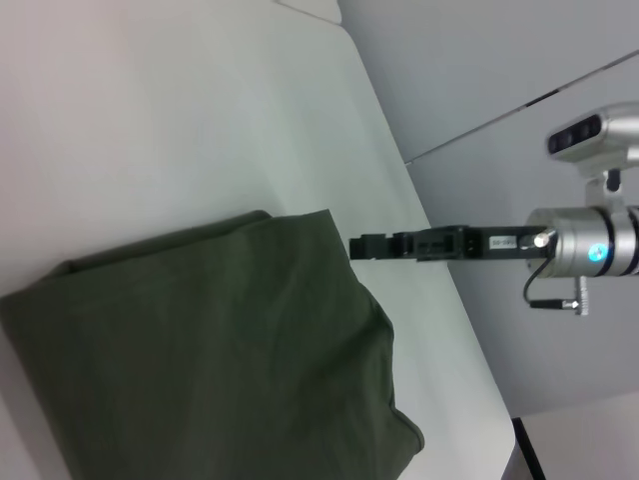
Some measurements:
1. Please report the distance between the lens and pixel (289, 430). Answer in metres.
~0.364 metres
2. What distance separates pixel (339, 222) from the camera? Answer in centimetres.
~59.9 centimetres
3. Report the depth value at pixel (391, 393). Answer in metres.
~0.478 metres
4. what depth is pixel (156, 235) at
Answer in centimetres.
~39.0 centimetres
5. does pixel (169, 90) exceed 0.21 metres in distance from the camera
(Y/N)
Y
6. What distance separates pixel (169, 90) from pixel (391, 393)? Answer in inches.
~11.3 inches
